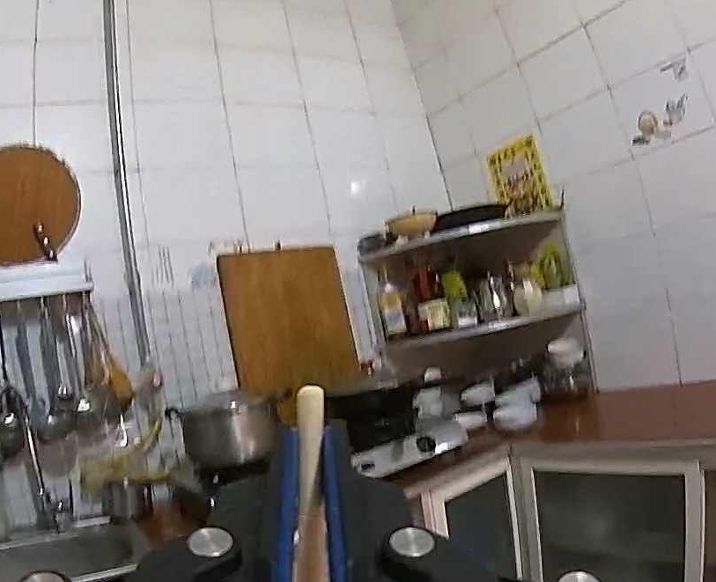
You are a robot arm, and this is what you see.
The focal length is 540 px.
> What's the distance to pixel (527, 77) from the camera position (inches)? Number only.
73.9
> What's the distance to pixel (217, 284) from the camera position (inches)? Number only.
64.5
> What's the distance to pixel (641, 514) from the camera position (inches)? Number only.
43.2
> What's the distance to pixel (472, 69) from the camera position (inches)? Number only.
81.8
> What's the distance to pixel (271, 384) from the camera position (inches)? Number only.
64.8
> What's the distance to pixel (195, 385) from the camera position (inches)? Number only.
60.2
